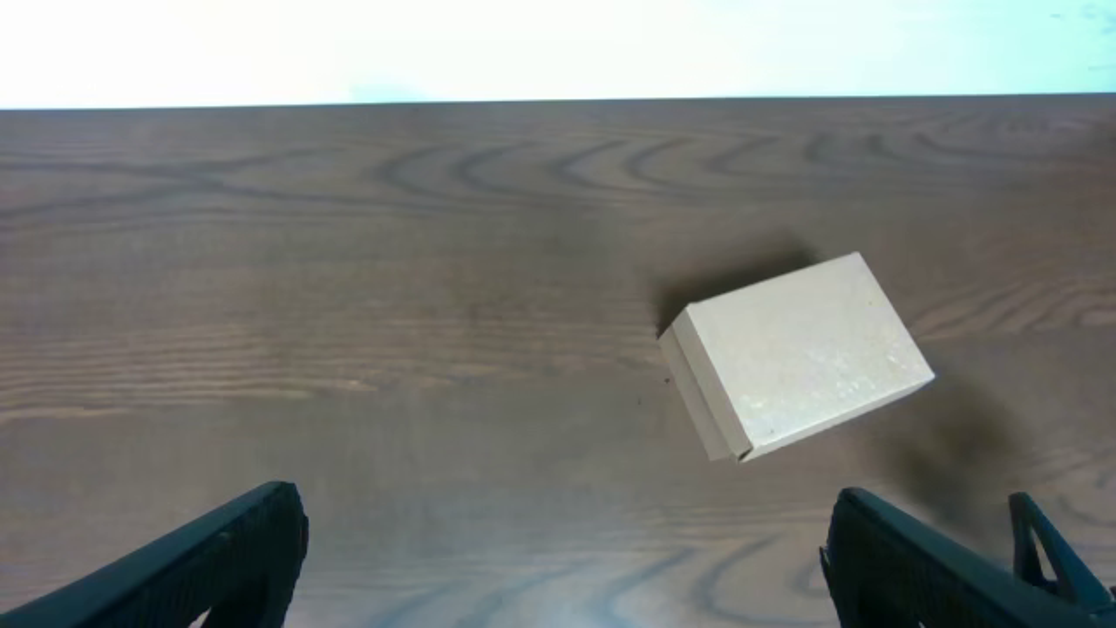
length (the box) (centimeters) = 21
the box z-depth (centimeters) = 51
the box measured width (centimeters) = 14
